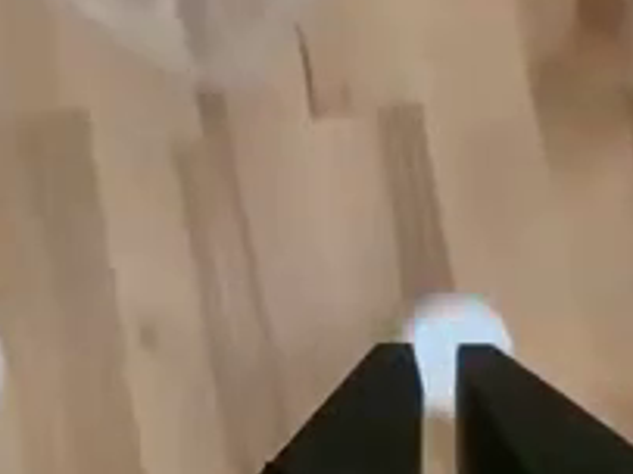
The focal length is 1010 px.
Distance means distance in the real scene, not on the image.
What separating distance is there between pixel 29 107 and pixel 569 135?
21.6 cm

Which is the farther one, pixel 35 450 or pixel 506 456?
pixel 35 450

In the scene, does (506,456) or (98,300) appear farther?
(98,300)

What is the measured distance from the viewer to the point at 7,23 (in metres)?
0.41

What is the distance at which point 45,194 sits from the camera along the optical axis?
40.7 cm

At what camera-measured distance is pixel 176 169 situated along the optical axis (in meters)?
0.41

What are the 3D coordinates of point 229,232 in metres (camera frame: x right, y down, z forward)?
(-0.034, -0.002, 0.403)

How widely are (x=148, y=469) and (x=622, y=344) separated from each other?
0.19 meters

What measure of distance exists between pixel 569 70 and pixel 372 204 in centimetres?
9.6

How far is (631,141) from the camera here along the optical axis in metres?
0.40

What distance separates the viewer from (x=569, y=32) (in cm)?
40.4

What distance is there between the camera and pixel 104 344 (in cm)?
40.1

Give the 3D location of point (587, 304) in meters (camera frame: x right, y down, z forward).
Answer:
(0.107, 0.026, 0.394)

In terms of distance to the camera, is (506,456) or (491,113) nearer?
(506,456)

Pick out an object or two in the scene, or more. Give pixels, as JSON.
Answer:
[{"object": "bottle", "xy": [453, 332]}]

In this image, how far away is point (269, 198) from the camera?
403 mm

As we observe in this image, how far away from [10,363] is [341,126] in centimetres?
16.0

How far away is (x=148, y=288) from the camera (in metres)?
0.40
